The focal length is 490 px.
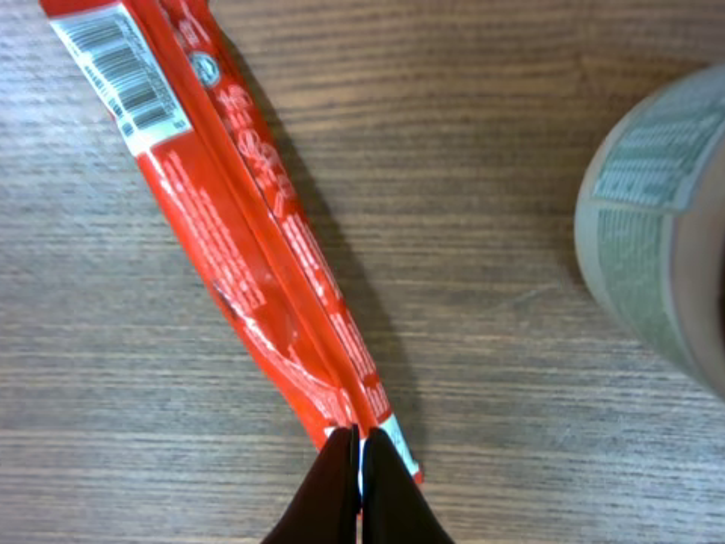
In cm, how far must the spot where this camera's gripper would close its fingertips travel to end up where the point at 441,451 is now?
5.1

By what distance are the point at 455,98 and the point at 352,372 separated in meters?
0.072

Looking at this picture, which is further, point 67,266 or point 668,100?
point 67,266

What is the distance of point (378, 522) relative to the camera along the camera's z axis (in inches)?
2.38

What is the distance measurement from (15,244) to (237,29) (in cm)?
8.5

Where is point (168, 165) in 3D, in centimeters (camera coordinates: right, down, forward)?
(-4.4, -2.4, 11.0)

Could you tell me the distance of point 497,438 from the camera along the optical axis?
136 millimetres

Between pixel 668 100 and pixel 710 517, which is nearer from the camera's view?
pixel 668 100

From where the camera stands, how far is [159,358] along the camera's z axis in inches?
5.45

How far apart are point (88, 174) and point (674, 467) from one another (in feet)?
0.582

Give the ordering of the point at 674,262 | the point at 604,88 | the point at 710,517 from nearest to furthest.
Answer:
the point at 674,262, the point at 604,88, the point at 710,517

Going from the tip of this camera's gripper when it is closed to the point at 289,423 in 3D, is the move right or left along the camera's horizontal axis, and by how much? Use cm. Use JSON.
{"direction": "left", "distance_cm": 2.0}

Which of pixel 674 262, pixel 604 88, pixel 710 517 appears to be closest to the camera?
pixel 674 262

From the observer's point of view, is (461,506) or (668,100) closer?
(668,100)

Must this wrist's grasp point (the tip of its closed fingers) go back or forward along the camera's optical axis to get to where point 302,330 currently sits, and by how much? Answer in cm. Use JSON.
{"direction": "forward", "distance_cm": 2.5}

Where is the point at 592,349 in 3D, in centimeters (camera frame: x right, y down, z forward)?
(6.1, 2.0, 12.9)

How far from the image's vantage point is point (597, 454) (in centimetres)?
13.5

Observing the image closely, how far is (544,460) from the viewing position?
0.136m

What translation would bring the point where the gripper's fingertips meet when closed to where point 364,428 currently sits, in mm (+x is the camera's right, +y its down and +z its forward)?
(1, 6, 31)

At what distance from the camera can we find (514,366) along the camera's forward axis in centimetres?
13.1

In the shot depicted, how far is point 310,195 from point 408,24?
47 mm

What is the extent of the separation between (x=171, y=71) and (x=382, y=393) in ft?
0.308

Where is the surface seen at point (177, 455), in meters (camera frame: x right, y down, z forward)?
(-0.055, 0.054, 0.144)

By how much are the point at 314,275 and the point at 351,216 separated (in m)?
0.018

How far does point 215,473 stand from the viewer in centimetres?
14.5

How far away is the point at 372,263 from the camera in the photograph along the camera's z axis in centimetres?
12.8

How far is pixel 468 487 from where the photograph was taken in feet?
0.457
